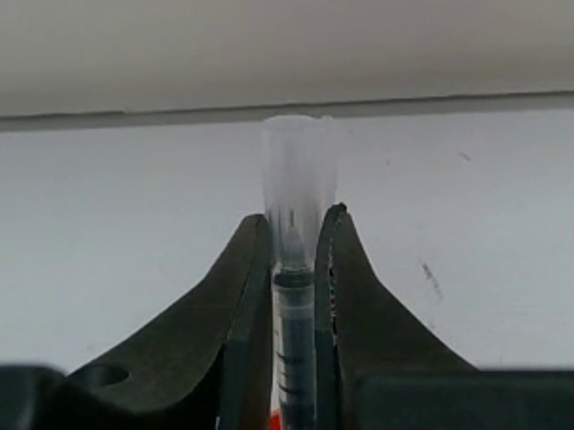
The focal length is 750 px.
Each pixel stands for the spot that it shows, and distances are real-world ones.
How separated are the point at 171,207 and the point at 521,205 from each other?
0.207 m

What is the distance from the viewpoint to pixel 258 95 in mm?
514

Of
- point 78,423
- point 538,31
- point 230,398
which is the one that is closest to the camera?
point 78,423

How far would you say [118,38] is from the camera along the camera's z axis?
490mm

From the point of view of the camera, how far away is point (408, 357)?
7.9 centimetres

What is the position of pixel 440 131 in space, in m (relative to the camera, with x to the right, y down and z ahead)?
(0.095, -0.052, 0.456)

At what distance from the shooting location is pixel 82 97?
541 millimetres

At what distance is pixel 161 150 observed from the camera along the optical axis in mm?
497

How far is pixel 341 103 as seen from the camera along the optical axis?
1.648ft

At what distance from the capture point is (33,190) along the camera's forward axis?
19.63 inches

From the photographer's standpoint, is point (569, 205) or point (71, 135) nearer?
point (569, 205)

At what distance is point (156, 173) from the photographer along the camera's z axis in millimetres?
485

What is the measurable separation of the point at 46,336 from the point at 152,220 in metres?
0.088

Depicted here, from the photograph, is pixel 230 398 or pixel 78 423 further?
pixel 230 398

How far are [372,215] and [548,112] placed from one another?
5.10 inches

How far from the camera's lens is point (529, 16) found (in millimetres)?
429

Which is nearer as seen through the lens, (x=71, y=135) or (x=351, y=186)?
(x=351, y=186)

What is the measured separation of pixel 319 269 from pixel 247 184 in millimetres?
352

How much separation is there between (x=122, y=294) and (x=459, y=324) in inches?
7.30

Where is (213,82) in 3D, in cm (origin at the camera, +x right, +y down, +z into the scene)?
(-5.0, -9.1, 51.0)

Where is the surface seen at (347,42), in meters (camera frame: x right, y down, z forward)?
(0.038, -0.109, 0.465)

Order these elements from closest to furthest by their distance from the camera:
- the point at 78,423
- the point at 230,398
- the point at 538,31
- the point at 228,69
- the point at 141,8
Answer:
the point at 78,423, the point at 230,398, the point at 538,31, the point at 141,8, the point at 228,69

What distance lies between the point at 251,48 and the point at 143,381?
1.398 ft
